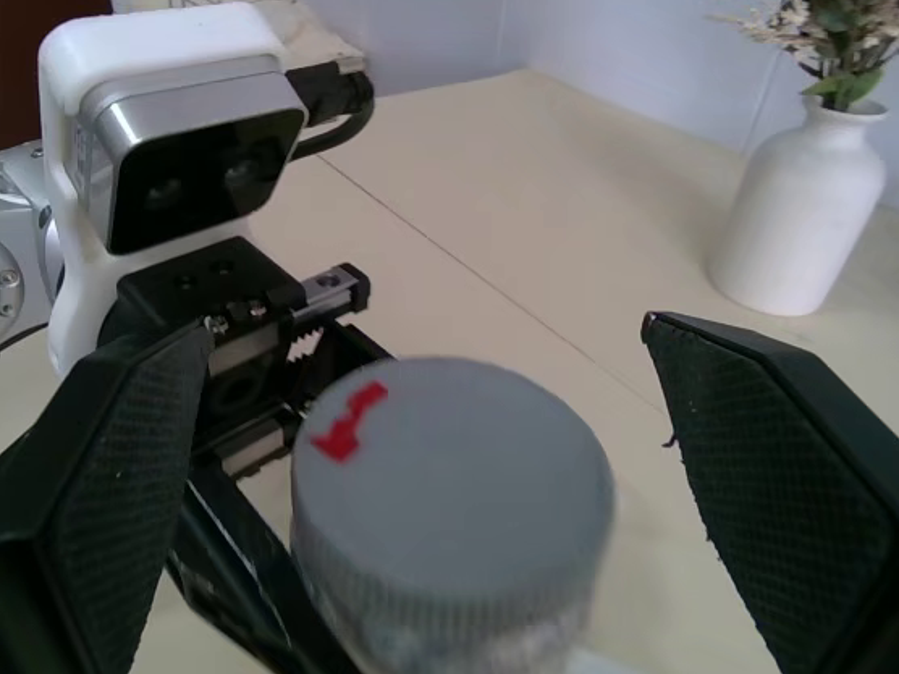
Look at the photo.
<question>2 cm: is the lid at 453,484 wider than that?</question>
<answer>yes</answer>
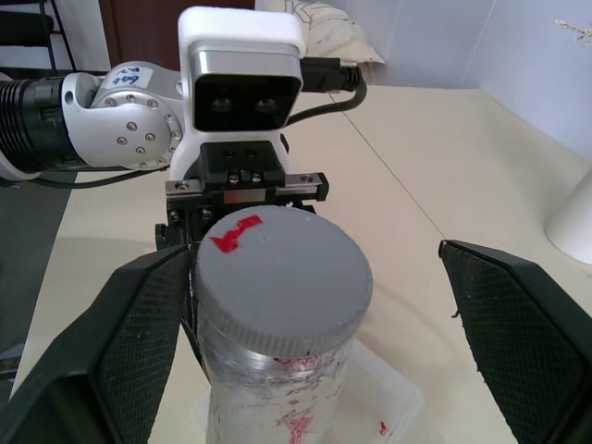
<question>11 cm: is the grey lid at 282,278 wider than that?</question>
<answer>no</answer>
